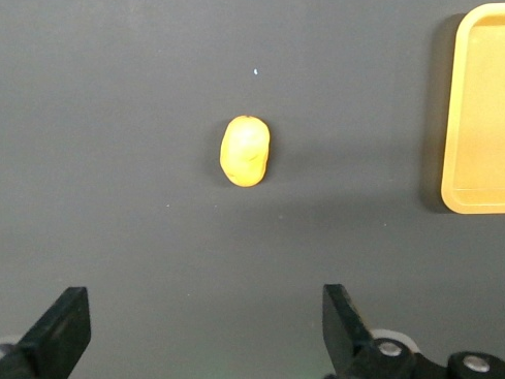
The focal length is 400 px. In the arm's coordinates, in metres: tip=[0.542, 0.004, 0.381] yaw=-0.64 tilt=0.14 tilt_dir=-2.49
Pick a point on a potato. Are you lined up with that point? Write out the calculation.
Potato: pixel (244, 148)
Going straight down, the gripper lands at: (234, 151)
Offset right in the picture ~ 0.012 m
Offset up in the picture ~ 0.005 m
Picture right, in the arm's axes = (cos(yaw), sin(yaw)) = (cos(-0.64), sin(-0.64)) = (0.802, -0.597)
Picture up, in the arm's axes = (-sin(yaw), cos(yaw)) = (0.597, 0.802)
Move = offset right * picture right + offset up * picture up = 0.012 * (0.802, -0.597) + 0.005 * (0.597, 0.802) = (0.013, -0.003) m
Target = tip + move = (0.542, 0.004) + (0.013, -0.003) = (0.555, 0.001) m
Length of the move = sqrt(0.013**2 + (-0.003)**2) = 0.013 m
Lined up (within 0.02 m)? 0.013 < 0.02, so yes
